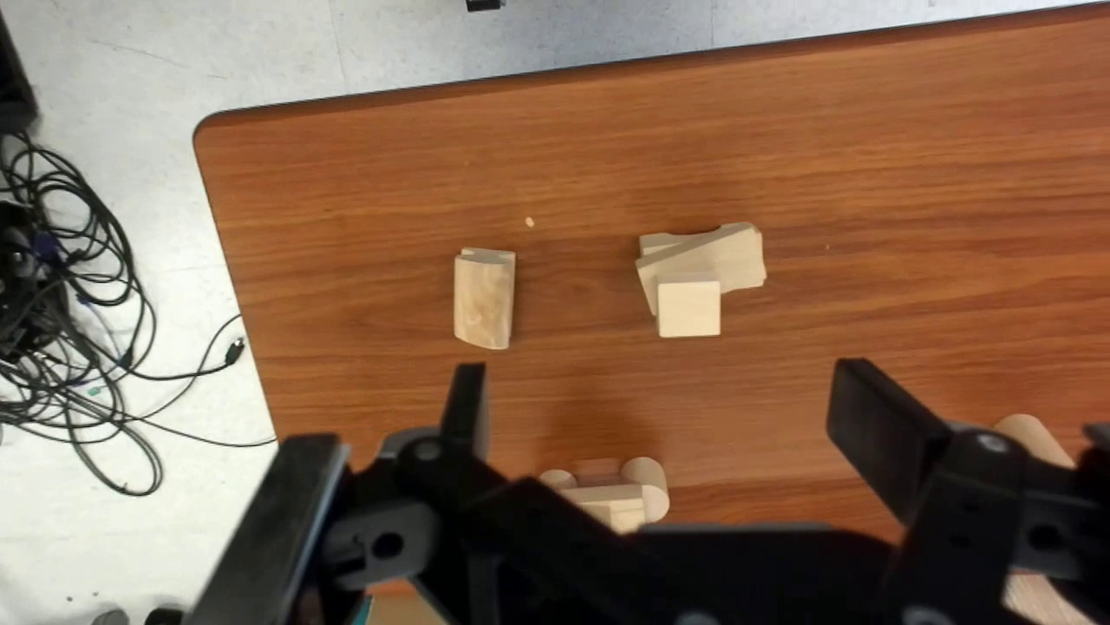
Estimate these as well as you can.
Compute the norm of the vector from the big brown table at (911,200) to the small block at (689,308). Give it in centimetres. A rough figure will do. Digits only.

14

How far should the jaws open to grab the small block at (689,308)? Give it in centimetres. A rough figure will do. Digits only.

3

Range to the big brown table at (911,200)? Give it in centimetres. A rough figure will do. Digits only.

36

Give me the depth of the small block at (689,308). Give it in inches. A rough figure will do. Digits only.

13

